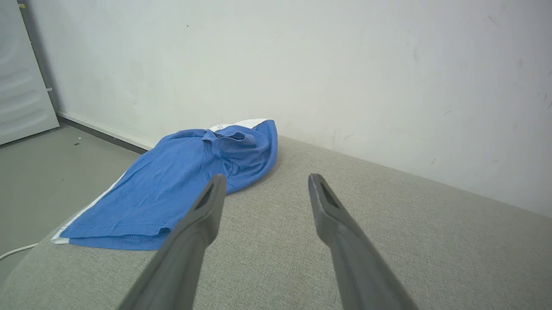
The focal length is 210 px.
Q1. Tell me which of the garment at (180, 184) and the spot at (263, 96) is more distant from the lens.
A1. It's the spot at (263, 96).

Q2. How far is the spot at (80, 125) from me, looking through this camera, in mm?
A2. About 1212 mm.

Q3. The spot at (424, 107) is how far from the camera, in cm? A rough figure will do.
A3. Estimated at 51 cm.

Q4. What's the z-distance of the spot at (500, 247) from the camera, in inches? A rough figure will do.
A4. Looks like 11 in.

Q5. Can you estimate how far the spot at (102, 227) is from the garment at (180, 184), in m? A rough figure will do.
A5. That's roughly 0.10 m.

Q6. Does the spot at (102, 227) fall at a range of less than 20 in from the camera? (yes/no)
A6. yes

